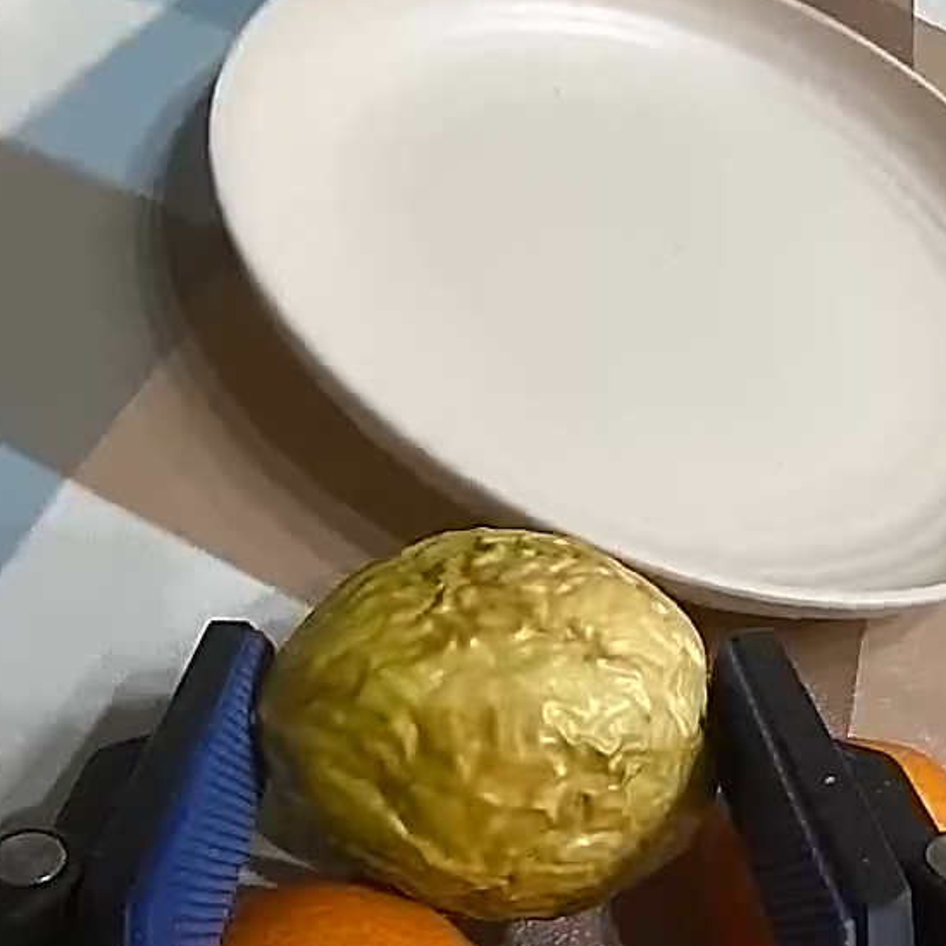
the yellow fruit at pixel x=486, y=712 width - 4.6 cm
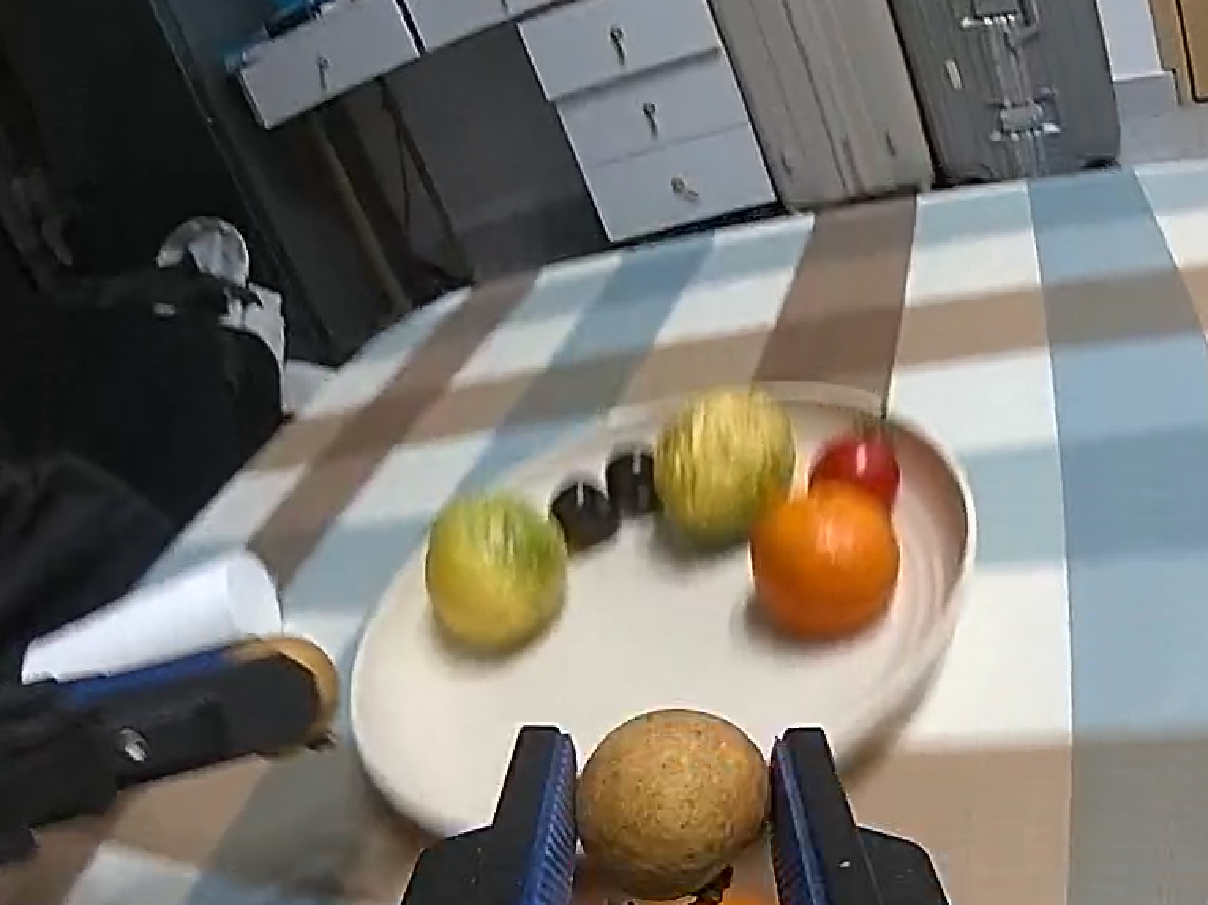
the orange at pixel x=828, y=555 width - 4.1 cm
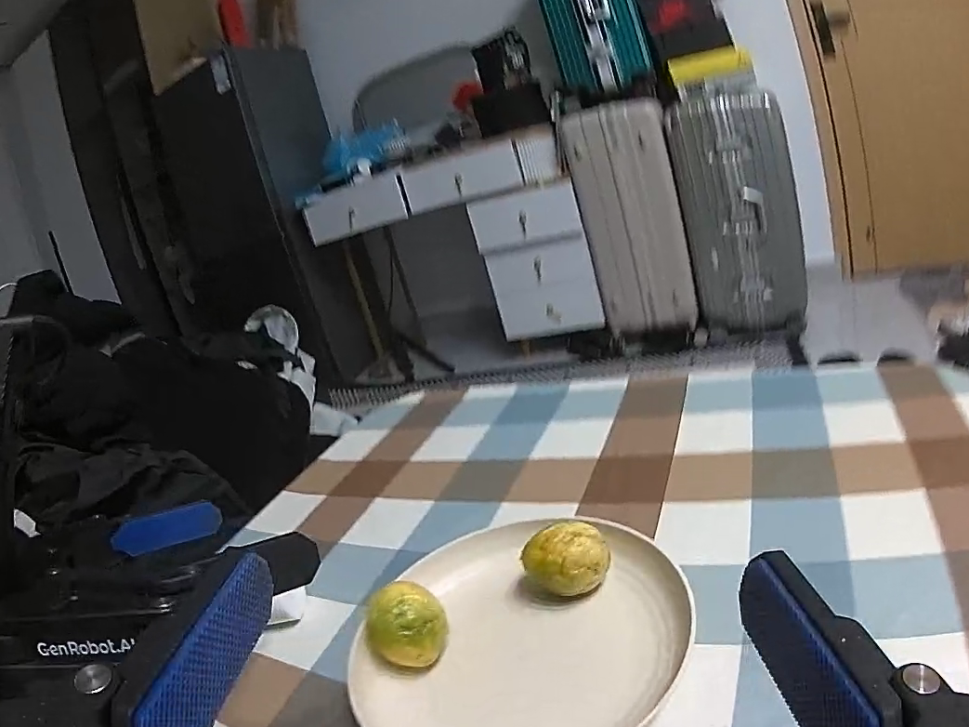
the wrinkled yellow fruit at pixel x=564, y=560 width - 4.9 cm
